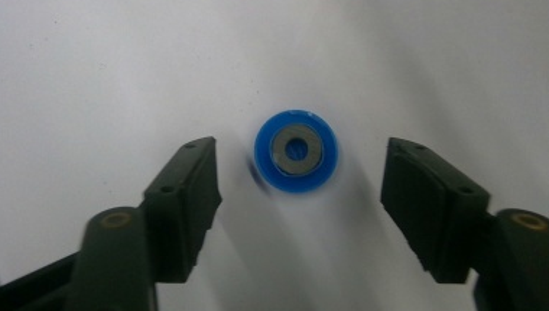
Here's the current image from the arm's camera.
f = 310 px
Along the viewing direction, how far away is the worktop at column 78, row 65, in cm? Approx. 11.8 cm.
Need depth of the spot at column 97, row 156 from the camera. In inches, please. Approx. 4.5 in.
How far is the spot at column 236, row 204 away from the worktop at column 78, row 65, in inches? Approx. 3.1 in.
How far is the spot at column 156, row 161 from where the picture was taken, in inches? Approx. 4.5 in.
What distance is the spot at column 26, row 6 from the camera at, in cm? Approx. 12.0 cm.
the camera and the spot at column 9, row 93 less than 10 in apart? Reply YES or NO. YES.
